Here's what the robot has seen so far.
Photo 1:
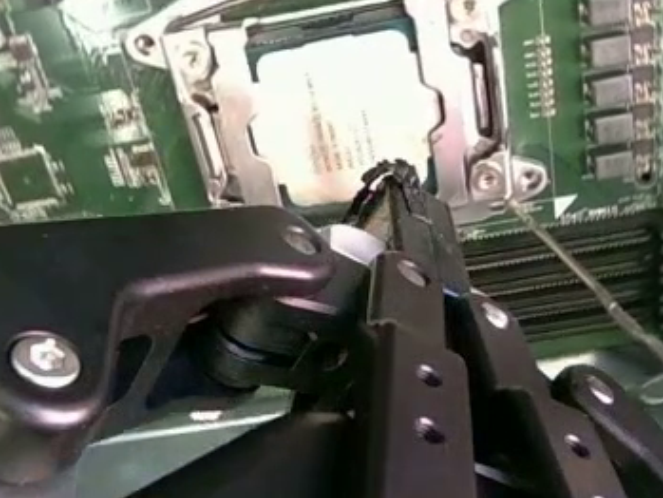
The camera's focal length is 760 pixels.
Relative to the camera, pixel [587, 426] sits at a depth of ten centimetres.
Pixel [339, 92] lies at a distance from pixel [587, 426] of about twelve centimetres.
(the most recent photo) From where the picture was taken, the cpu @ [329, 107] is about twenty centimetres away.
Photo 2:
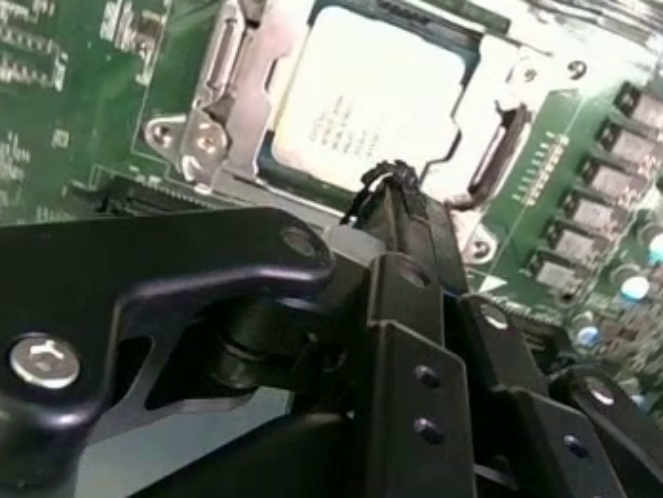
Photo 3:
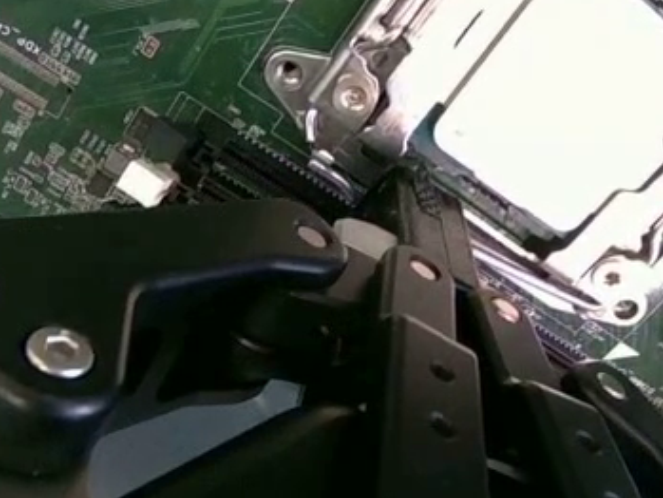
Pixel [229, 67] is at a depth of fifteen centimetres.
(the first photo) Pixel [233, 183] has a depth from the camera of twenty-one centimetres.
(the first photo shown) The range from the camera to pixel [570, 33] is nineteen centimetres.
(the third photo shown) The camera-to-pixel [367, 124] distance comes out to fifteen centimetres.
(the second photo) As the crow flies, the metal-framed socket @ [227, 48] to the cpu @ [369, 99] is four centimetres.
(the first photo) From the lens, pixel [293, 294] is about eleven centimetres away.
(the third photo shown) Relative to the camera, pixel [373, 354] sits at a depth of ten centimetres.
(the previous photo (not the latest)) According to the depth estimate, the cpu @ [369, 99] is nineteen centimetres from the camera.
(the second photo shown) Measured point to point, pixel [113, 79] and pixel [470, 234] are eleven centimetres apart.
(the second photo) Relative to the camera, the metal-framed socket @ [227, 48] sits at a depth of nineteen centimetres.
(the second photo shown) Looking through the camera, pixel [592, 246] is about twenty-two centimetres away.
